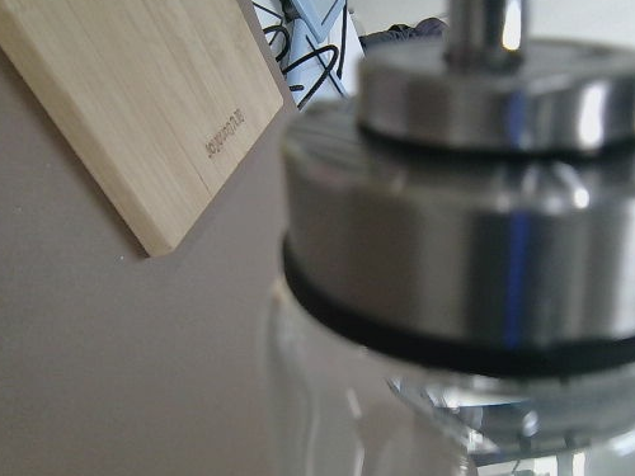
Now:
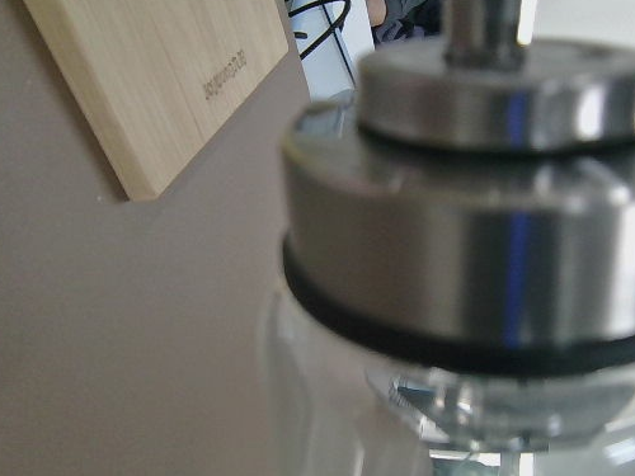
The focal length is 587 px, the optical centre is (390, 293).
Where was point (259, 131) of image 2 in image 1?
[266, 180]
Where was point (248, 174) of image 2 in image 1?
[259, 220]
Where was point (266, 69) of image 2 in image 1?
[263, 123]
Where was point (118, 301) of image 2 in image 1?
[149, 348]
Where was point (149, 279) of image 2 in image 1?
[175, 326]
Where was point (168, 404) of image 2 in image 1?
[206, 439]
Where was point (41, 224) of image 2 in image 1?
[71, 286]
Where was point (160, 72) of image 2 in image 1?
[163, 140]
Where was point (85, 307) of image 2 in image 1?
[119, 356]
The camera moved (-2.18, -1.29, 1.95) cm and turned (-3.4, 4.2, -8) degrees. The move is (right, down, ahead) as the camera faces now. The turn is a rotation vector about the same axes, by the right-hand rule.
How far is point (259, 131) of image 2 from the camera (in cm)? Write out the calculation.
Same point in image 1: (266, 180)
Lens distortion: small
Without the rotation = (266, 180) rotated by (3.4, -4.2, 8) degrees = (238, 121)
Parallax in x = 238 - 259 = -21 px
Pixels from centre = 238 - 390 = -152 px
Depth = (focal length * move right - pixels from centre * move ahead) / parallax = (587 * (-2.18) - (-152) * 1.95) / (-21) = (-1279.66 - (-296.4)) / (-21) = -983.26 / (-21) = 46.8 cm
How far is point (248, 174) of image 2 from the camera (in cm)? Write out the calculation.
Same point in image 1: (259, 220)
Lens distortion: small
Without the rotation = (259, 220) rotated by (3.4, -4.2, 8) degrees = (226, 162)
Parallax in x = 226 - 248 = -22 px
Pixels from centre = 226 - 390 = -164 px
Depth = (focal length * move right - pixels from centre * move ahead) / parallax = (587 * (-2.18) - (-164) * 1.95) / (-22) = (-1279.66 - (-319.8)) / (-22) = -959.86 / (-22) = 43.6 cm
